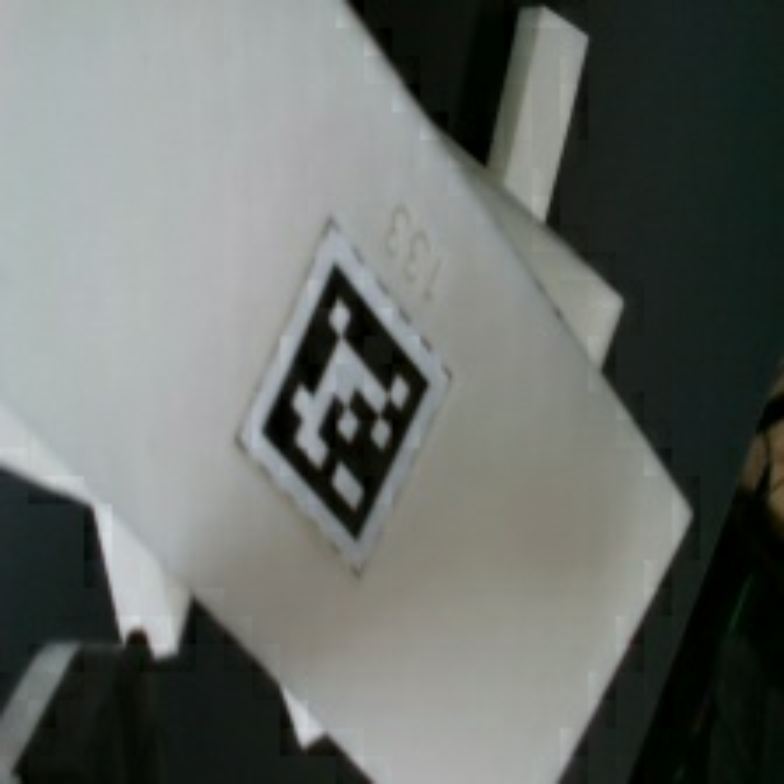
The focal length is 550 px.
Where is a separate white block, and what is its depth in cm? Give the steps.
Location: (547, 54)
Edges: (502, 104), (567, 119)
Size in the image = sqrt((567 - 502)^2 + (119 - 104)^2) = 67 px
Physical size: about 2.8 cm
Depth = focal length * physical size / size in the image = 550 * 2.8 / 67 = 23.0 cm
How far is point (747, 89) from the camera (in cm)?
26.3
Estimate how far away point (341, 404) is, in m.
0.091
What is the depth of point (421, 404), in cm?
9.2
